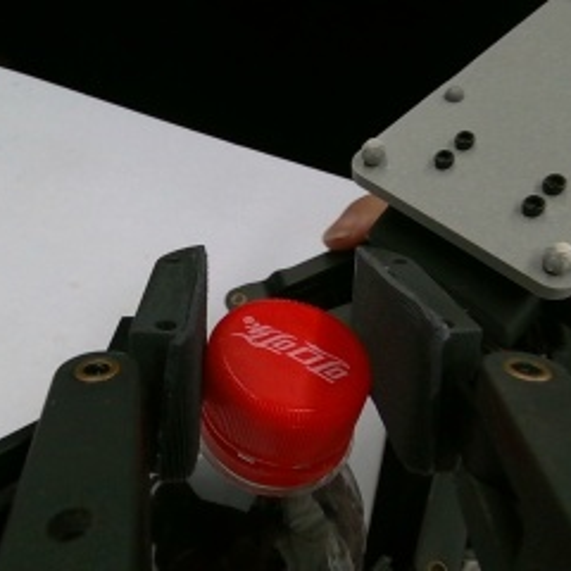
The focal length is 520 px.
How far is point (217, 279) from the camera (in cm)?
38.7
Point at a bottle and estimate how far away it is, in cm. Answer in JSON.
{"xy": [281, 469], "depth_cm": 9.2}
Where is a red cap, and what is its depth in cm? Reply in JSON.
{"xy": [289, 369], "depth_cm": 9.0}
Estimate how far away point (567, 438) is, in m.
0.058
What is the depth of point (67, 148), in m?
0.477
